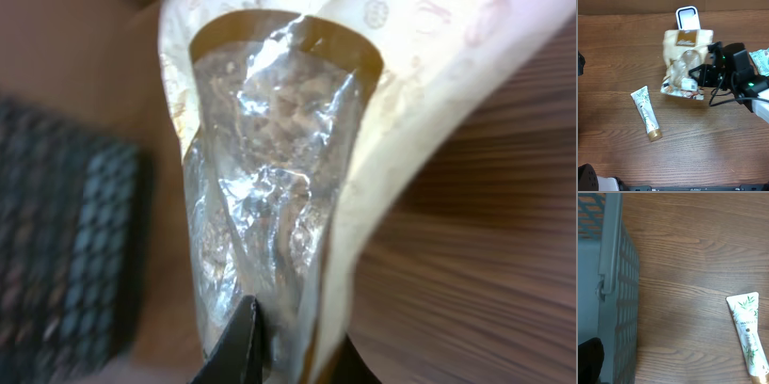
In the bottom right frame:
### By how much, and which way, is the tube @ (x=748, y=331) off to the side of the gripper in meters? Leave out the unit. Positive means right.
0.126

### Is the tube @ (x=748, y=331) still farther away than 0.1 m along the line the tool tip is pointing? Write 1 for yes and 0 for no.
1

